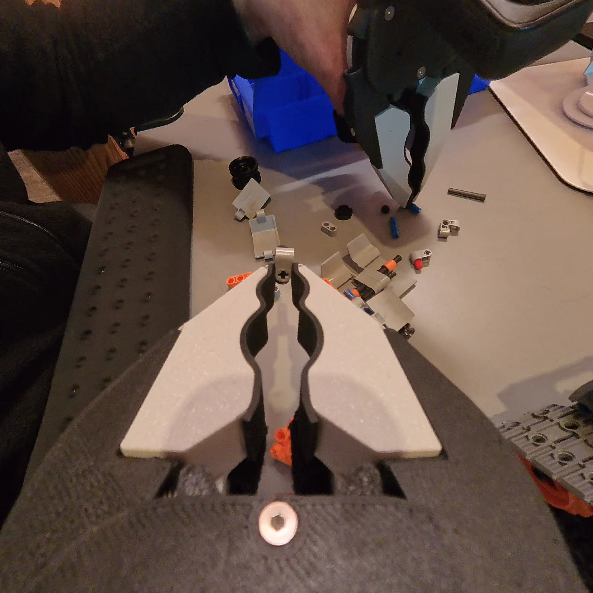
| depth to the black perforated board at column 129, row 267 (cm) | 26.9 |
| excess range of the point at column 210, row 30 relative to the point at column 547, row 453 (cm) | 10.5 |
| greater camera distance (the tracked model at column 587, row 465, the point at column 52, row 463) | tracked model at column 587, row 465 |
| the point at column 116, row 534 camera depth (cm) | 4.7 |
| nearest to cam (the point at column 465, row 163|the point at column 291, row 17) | point at column 291, row 17 |
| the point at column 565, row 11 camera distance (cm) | 12.1 |
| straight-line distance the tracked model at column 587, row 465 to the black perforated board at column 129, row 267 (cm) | 30.3 |
